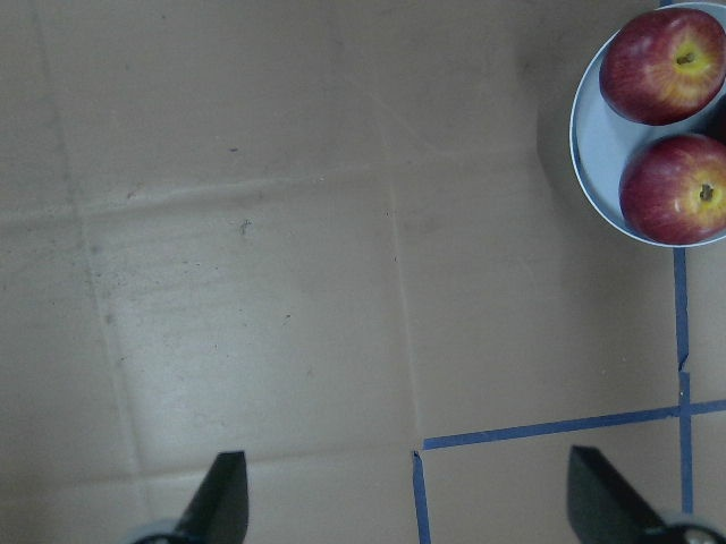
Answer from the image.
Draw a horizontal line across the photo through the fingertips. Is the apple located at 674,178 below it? No.
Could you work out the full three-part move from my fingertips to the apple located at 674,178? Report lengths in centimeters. You'd move 20.1 centimetres right, 10.4 centimetres up and 21.2 centimetres forward.
